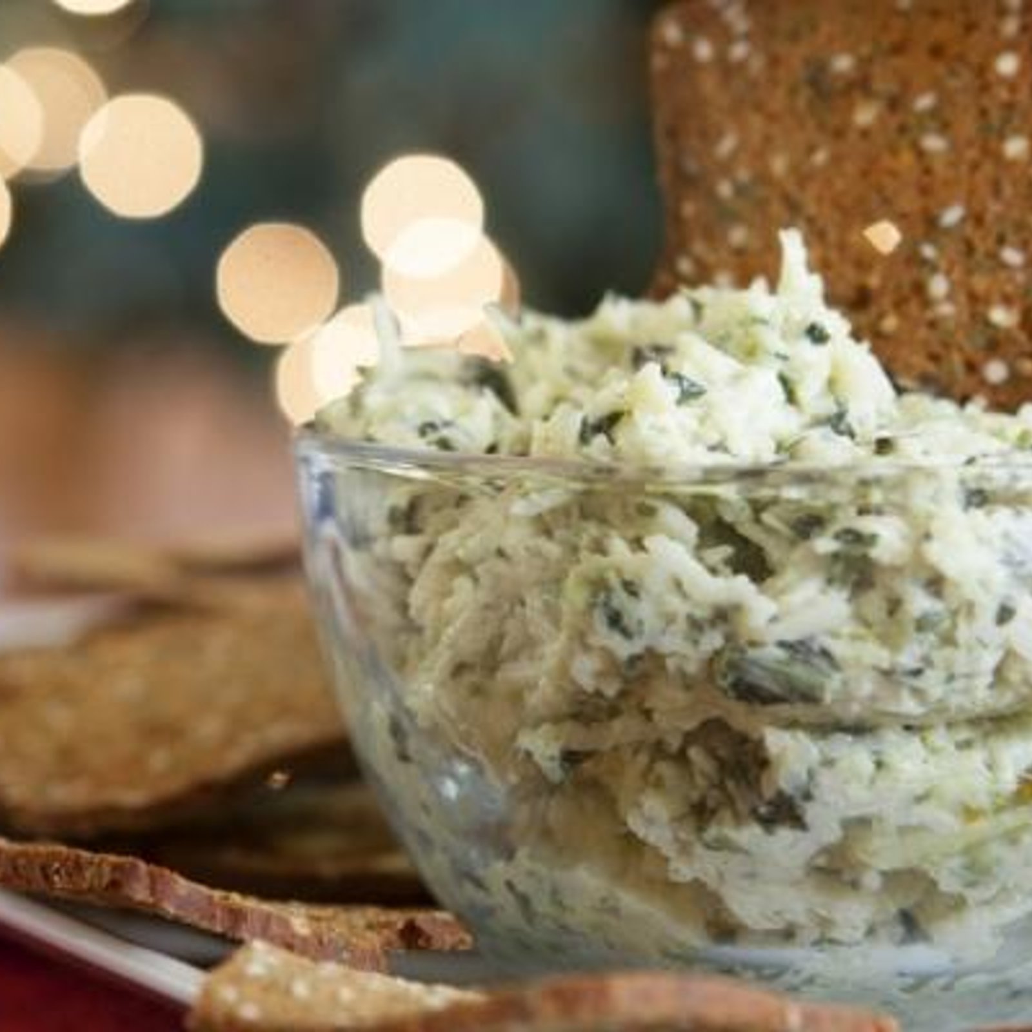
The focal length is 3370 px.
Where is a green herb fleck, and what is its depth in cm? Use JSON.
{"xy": [778, 673], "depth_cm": 36.4}
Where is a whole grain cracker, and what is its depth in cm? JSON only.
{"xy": [292, 846], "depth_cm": 46.2}
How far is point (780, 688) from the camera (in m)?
0.364
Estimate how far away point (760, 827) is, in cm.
37.0
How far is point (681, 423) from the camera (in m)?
0.371
